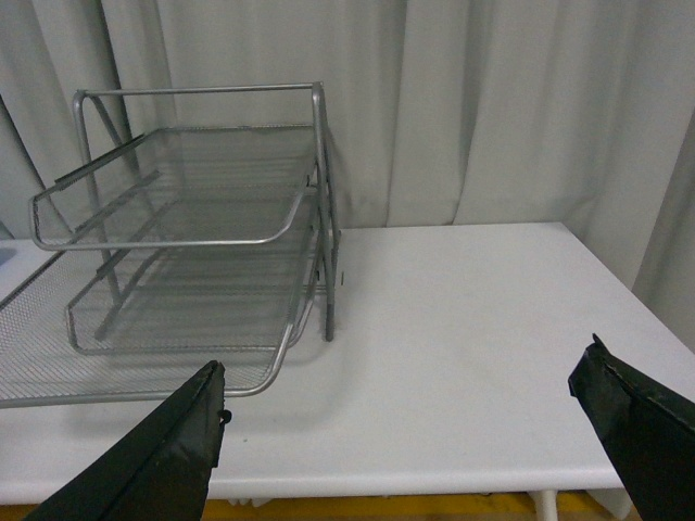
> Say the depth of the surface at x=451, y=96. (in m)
0.617 m
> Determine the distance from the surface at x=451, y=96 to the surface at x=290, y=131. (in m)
0.237 m
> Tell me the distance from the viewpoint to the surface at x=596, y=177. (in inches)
27.2 in
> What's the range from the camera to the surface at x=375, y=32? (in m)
0.572 m
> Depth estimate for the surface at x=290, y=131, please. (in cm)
63.4 cm
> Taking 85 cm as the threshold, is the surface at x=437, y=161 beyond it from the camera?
no
